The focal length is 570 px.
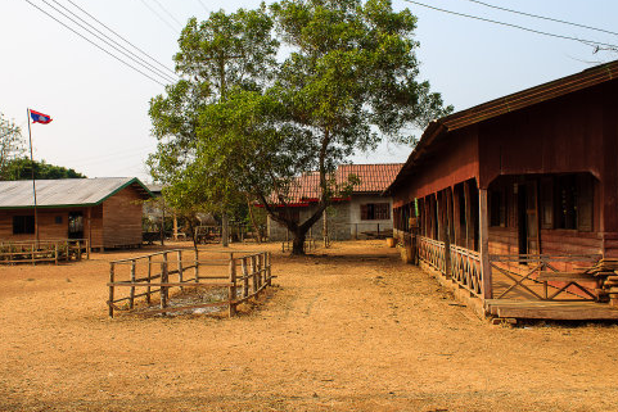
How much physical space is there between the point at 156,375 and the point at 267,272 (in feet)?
26.0

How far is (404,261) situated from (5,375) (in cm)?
1774

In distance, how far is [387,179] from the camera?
41.2 m

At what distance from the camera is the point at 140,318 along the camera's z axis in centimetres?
1079

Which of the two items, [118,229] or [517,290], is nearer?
[517,290]

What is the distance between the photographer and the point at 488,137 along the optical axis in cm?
991

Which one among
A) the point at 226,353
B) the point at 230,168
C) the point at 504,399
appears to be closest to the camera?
the point at 504,399

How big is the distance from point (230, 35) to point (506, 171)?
64.7 ft

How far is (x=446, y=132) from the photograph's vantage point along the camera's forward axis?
10600 mm

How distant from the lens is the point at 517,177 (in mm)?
14366

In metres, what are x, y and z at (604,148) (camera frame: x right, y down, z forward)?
(4.78, -0.94, 9.43)

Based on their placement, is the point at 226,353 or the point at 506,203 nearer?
the point at 226,353

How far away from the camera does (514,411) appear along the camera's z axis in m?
5.24

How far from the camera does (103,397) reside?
5.84 m

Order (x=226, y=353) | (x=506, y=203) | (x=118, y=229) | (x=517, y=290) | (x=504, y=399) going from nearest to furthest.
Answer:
(x=504, y=399), (x=226, y=353), (x=517, y=290), (x=506, y=203), (x=118, y=229)

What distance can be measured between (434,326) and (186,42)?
21.5 m

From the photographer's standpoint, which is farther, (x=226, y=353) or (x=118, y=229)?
(x=118, y=229)

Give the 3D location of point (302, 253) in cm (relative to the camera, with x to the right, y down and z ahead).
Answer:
(-30, 217, 2628)

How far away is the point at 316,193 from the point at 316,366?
107ft

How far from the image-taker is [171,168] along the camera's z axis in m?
26.3

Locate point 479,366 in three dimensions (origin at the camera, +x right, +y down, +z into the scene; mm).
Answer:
(2041, 1919, 6975)

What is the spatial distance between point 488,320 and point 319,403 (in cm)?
491

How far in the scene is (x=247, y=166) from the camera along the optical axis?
22.1m
